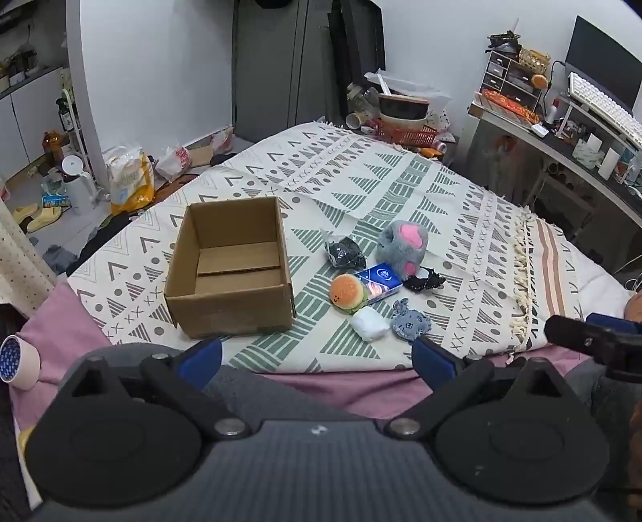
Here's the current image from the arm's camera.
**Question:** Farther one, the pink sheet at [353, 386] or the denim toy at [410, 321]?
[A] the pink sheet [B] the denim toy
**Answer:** B

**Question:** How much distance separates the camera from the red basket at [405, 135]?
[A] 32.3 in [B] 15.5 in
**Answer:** A

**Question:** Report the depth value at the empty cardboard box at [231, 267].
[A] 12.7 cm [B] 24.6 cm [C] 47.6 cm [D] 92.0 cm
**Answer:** C

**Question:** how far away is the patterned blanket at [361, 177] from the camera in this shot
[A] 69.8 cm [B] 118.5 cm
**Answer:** A

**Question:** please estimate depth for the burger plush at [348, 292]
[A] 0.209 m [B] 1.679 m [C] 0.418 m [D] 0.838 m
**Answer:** C

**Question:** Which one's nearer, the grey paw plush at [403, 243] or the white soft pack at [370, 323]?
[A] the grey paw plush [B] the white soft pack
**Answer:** B

